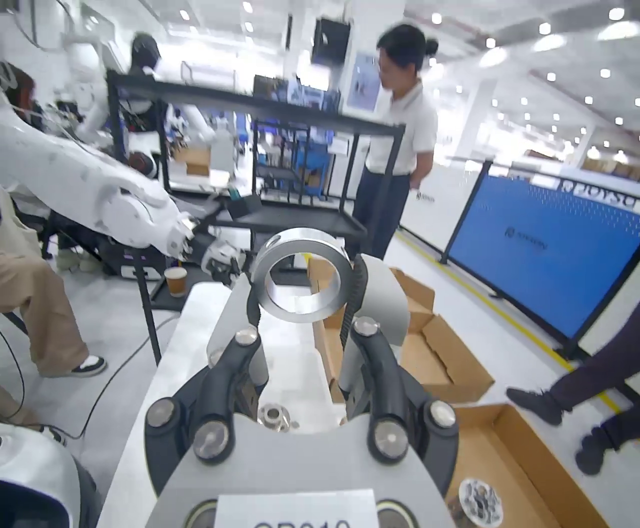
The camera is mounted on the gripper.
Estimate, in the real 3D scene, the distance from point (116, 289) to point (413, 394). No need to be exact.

169 centimeters

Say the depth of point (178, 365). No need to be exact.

40 centimeters

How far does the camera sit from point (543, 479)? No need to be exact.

31 centimeters

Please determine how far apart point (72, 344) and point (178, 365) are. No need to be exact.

81 centimeters

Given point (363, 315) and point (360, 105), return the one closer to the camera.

point (363, 315)

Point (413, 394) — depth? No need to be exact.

8 centimeters

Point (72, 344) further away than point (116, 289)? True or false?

false

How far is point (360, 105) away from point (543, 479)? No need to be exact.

255 centimeters

